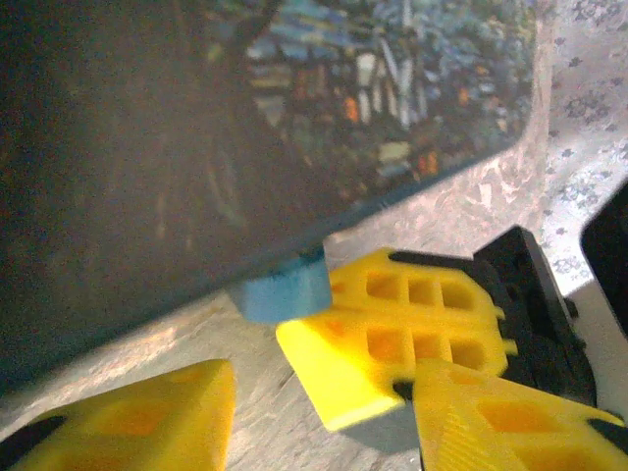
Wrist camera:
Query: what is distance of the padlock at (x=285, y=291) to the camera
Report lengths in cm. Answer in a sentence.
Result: The camera is 9.4 cm from the padlock at (x=285, y=291).
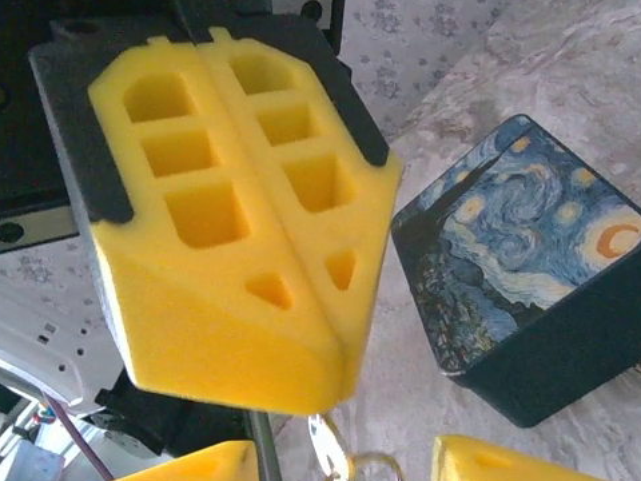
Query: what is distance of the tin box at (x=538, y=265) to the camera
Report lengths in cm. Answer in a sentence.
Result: The camera is 27.0 cm from the tin box at (x=538, y=265).
